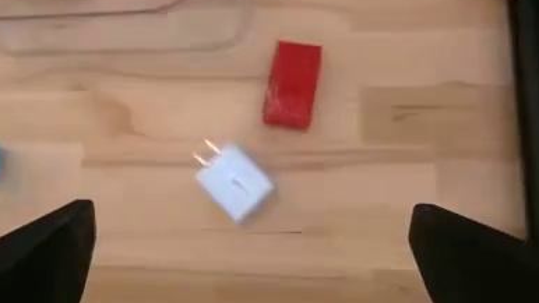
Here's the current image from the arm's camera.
<question>In pixel coordinates with the origin at the top-left and y increasing downward, which has the smaller y value: the white plug or the red block @ 292,84?</question>
<answer>the red block</answer>
<question>If you index the photo as a matrix with rows counted from the top, does the white plug sit in a later row than the red block @ 292,84?</question>
<answer>yes</answer>
